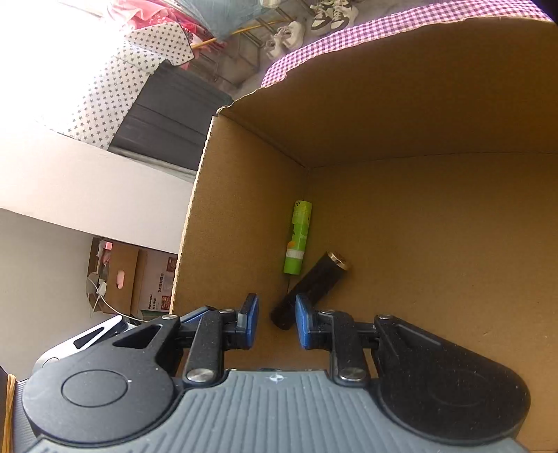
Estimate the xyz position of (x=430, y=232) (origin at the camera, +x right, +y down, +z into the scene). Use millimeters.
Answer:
(104, -4, 156)

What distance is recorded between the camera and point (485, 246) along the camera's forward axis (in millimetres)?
127

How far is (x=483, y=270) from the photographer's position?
0.412 ft

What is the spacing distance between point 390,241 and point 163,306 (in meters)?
1.133

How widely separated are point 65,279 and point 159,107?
1.007 meters

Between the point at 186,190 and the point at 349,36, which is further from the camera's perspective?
the point at 186,190

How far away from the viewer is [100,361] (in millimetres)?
53

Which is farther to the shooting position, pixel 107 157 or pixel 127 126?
pixel 127 126

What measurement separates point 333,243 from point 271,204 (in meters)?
0.060

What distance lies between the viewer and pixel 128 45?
2.230 ft

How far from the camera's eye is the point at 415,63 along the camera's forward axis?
0.090 metres

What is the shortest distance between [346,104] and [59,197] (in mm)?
844

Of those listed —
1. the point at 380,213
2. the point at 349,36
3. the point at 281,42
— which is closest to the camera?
the point at 380,213

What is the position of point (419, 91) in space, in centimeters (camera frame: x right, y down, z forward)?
(7.5, -7.8, 10.8)

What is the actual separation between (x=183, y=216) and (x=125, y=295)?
0.389 m

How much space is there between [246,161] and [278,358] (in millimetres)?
170

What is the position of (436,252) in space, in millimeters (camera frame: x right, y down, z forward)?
(105, 9, 150)

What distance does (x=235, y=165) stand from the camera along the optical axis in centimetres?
18.6

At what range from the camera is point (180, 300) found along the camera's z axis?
16.0 cm

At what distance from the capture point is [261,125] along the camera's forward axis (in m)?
0.181

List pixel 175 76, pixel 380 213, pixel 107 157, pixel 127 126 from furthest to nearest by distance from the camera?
pixel 175 76 > pixel 127 126 > pixel 107 157 > pixel 380 213

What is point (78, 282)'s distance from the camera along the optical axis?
1.094 m
